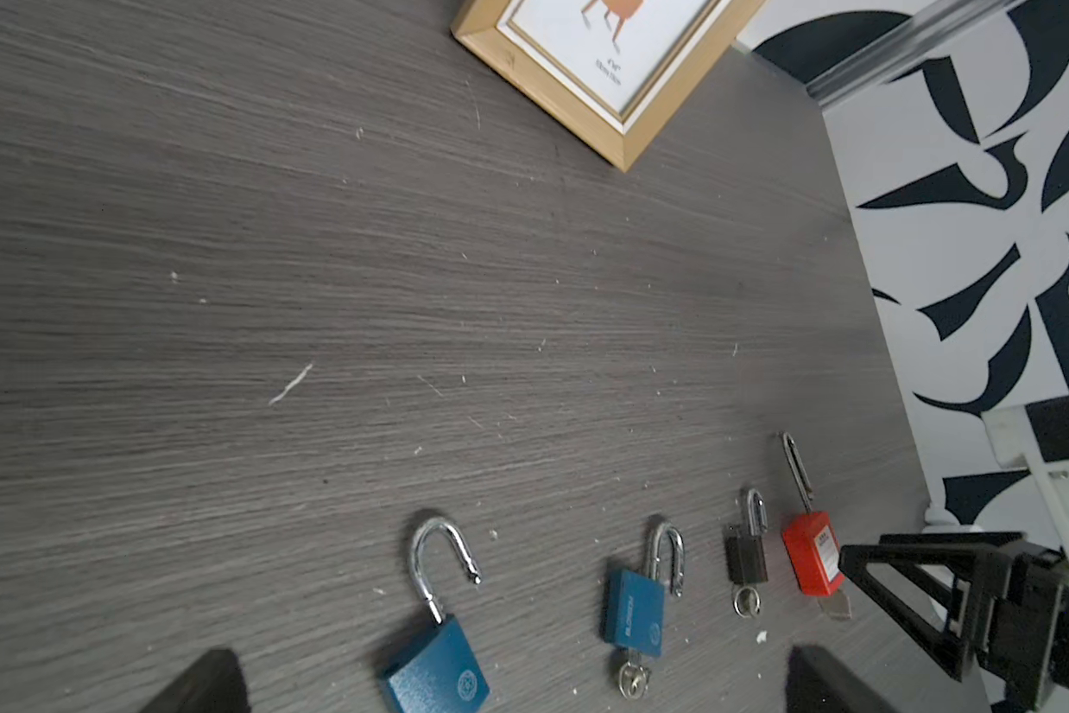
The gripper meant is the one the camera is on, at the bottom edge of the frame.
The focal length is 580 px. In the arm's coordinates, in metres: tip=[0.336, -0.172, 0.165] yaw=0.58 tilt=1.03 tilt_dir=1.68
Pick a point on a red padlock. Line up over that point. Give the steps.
Red padlock: pixel (807, 533)
Where the gripper would land: (247, 653)
Error right in the image ≈ 0.372 m
Error up in the image ≈ 0.061 m
Image right, in the arm's axes = (cos(yaw), sin(yaw)) = (cos(0.58), sin(0.58)) = (0.836, 0.548)
Image up, in the arm's axes = (-sin(yaw), cos(yaw)) = (-0.548, 0.836)
Move = error right · image right + error up · image up = 0.372 · (0.836, 0.548) + 0.061 · (-0.548, 0.836) = (0.278, 0.255) m
Goal = tip + move = (0.336, -0.172) + (0.278, 0.255) = (0.614, 0.083) m
Distance to move = √(0.278² + 0.255²) = 0.377 m
Lined up to begin with (within 0.02 m)? 0.377 ≥ 0.02, so no
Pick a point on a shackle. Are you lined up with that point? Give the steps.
Shackle: pixel (433, 522)
Where the gripper would land: (247, 653)
Error right in the image ≈ 0.068 m
Error up in the image ≈ 0.047 m
Image right, in the arm's axes = (cos(yaw), sin(yaw)) = (cos(0.58), sin(0.58)) = (0.836, 0.548)
Image up, in the arm's axes = (-sin(yaw), cos(yaw)) = (-0.548, 0.836)
Move = error right · image right + error up · image up = 0.068 · (0.836, 0.548) + 0.047 · (-0.548, 0.836) = (0.031, 0.077) m
Goal = tip + move = (0.336, -0.172) + (0.031, 0.077) = (0.367, -0.095) m
Distance to move = √(0.031² + 0.077²) = 0.083 m
Lined up (within 0.02 m)? 0.083 ≥ 0.02, so no
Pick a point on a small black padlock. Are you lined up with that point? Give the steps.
Small black padlock: pixel (743, 537)
Where the gripper would land: (247, 653)
Error right in the image ≈ 0.302 m
Error up in the image ≈ 0.056 m
Image right, in the arm's axes = (cos(yaw), sin(yaw)) = (cos(0.58), sin(0.58)) = (0.836, 0.548)
Image up, in the arm's axes = (-sin(yaw), cos(yaw)) = (-0.548, 0.836)
Move = error right · image right + error up · image up = 0.302 · (0.836, 0.548) + 0.056 · (-0.548, 0.836) = (0.222, 0.212) m
Goal = tip + move = (0.336, -0.172) + (0.222, 0.212) = (0.558, 0.040) m
Distance to move = √(0.222² + 0.212²) = 0.307 m
Lined up (within 0.02 m)? 0.307 ≥ 0.02, so no
